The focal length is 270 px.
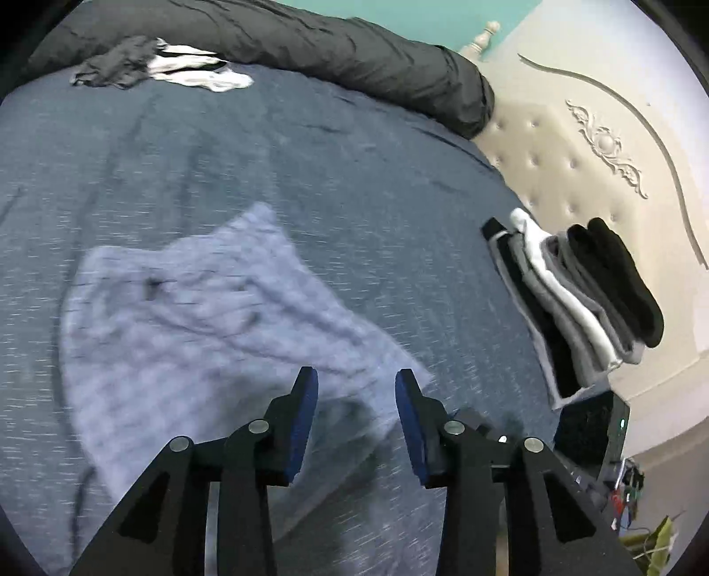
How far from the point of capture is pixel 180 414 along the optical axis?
133 mm

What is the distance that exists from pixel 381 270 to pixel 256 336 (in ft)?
0.51

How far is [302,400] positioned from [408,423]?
1.58 inches

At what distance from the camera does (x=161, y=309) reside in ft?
0.51

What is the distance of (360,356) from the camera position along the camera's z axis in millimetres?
225

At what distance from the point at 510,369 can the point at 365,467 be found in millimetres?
244

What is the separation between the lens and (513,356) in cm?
33.2

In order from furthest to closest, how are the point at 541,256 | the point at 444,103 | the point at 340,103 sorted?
the point at 444,103 > the point at 340,103 > the point at 541,256

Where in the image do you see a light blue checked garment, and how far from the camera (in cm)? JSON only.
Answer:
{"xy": [191, 328], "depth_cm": 16.1}

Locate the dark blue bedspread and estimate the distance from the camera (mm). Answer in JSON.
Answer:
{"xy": [310, 169], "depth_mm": 315}

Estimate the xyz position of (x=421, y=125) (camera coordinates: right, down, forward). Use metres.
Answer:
(0.181, -0.479, 0.604)

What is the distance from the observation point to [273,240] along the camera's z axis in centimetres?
23.3

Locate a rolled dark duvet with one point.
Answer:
(310, 44)

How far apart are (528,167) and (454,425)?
87.3 centimetres

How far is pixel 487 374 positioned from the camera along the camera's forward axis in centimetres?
29.5

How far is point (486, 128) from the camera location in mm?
694

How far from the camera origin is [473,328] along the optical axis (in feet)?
1.06

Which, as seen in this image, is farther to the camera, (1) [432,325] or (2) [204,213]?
(1) [432,325]

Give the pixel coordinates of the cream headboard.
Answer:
[598,146]

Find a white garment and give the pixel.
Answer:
(177, 67)

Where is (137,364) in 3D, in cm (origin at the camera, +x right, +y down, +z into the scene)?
(-13.8, 3.9, 13.0)

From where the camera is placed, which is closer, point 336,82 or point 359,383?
point 359,383
